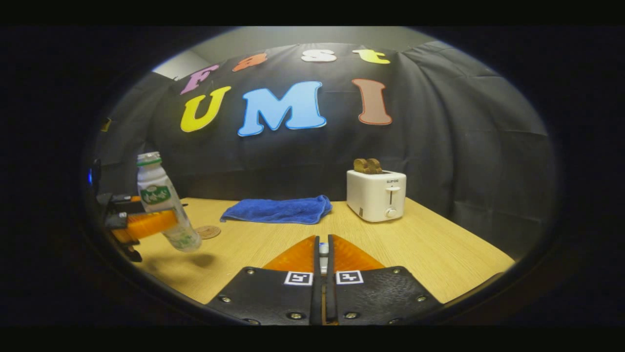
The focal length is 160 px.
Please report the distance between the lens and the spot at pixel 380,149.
0.584 m.

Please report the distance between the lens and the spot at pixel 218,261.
0.226 m.

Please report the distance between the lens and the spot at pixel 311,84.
0.541 m.

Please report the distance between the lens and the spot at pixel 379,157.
0.591 m.

